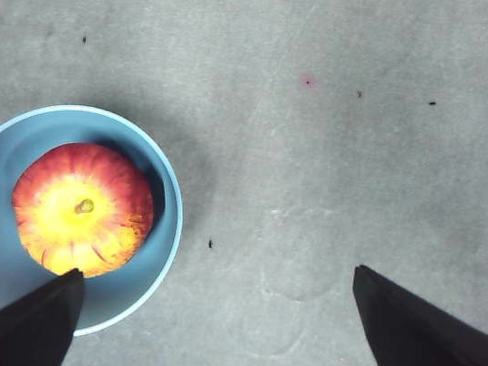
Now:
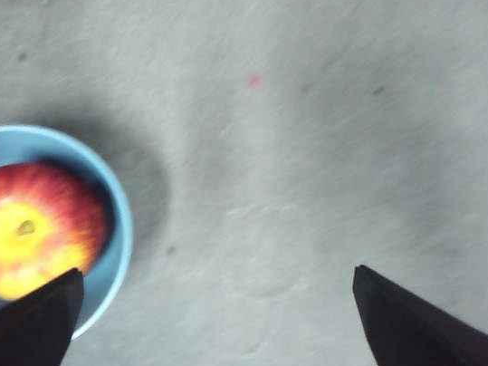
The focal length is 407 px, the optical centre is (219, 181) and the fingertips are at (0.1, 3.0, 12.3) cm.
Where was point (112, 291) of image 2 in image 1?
[161, 276]
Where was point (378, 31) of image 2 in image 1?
[440, 42]
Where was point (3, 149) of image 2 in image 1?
[64, 128]
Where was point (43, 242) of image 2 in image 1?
[101, 222]
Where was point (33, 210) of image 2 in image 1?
[94, 189]
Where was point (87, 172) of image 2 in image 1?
[141, 157]
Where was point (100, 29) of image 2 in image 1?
[163, 18]
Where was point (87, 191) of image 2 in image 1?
[141, 177]
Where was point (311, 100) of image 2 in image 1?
[365, 106]
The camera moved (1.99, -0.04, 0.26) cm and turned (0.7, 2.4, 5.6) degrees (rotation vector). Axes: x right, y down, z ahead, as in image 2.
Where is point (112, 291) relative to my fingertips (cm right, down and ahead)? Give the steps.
Same point in image 1: (161, 276)
Lens distortion: small
Corrected for the turn = (161, 276) rotated by (-0.7, -2.4, -5.6) degrees = (153, 288)
Shift in x = 153 − 112 = 41 px
Pixels from centre = 153 − 219 = -66 px
Depth = (focal length × move right − pixels from centre × move ahead) / shift = (407 × 1.99 − (-66) × 0.26) / 41 = (809.93 − (-17.16)) / 41 = 827.09 / 41 = 20.2 cm
Right of the camera = (x − centre x) × depth / focal length = (112 − 219) × 20.2 / 407 = -5.3 cm
Down from the camera = (y − centre y) × depth / focal length = (291 − 181) × 20.2 / 407 = 5.5 cm
From the fingertips = (right, down, depth) − fingertips = (-5.3, 5.5, 20.2) − (0.1, 3.0, 12.3) = (-5.4, 2.5, 7.9) cm
Between the fingers? no
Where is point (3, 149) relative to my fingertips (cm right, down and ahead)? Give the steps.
Same point in image 1: (64, 128)
Lens distortion: small
Corrected for the turn = (64, 128) rotated by (-0.7, -2.4, -5.6) degrees = (40, 149)
Shift in x = 40 − 3 = 37 px
Pixels from centre = 40 − 219 = -179 px
Depth = (focal length × move right − pixels from centre × move ahead) / shift = (407 × 1.99 − (-179) × 0.26) / 37 = (809.93 − (-46.54)) / 37 = 856.47 / 37 = 23.1 cm
Right of the camera = (x − centre x) × depth / focal length = (3 − 219) × 23.1 / 407 = -12.3 cm
Down from the camera = (y − centre y) × depth / focal length = (149 − 181) × 23.1 / 407 = -1.8 cm
From the fingertips = (right, down, depth) − fingertips = (-12.3, -1.8, 23.1) − (0.1, 3.0, 12.3) = (-12.4, -4.8, 10.8) cm
Between the fingers? no
